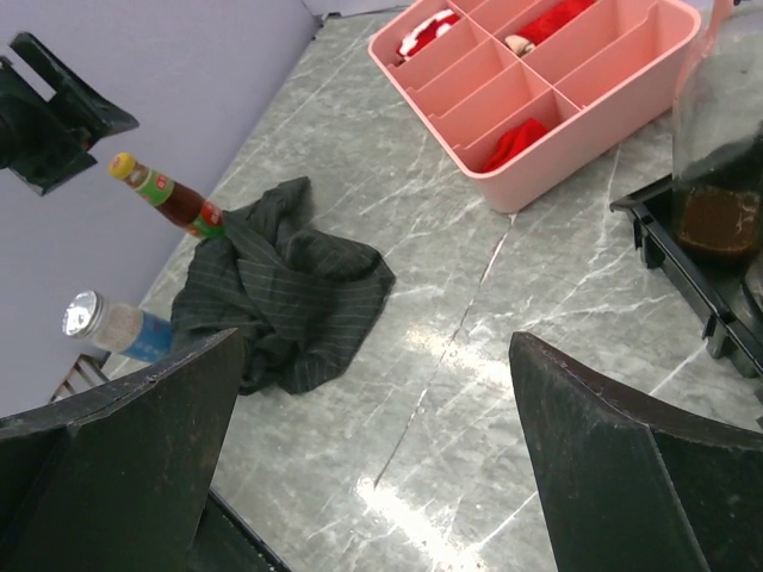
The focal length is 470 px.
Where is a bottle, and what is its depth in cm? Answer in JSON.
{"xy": [184, 207], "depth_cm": 59.9}
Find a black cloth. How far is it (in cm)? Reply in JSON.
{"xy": [303, 291], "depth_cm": 49.3}
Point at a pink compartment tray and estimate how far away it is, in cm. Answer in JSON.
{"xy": [600, 78], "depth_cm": 46.5}
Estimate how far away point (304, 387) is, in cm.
51.0
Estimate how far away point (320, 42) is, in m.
0.813
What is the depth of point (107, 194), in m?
0.695
